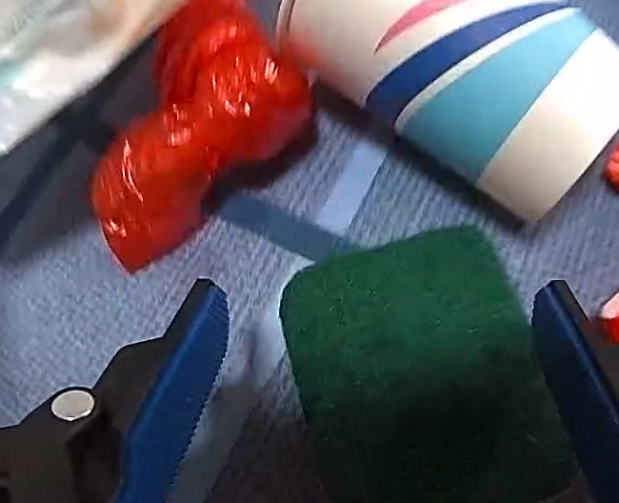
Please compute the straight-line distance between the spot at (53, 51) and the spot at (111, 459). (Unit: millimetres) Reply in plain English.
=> The real-world distance between the spot at (53, 51) and the spot at (111, 459) is approximately 105 millimeters.
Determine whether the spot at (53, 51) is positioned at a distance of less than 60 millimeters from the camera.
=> no
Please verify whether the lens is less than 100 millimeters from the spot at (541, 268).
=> no
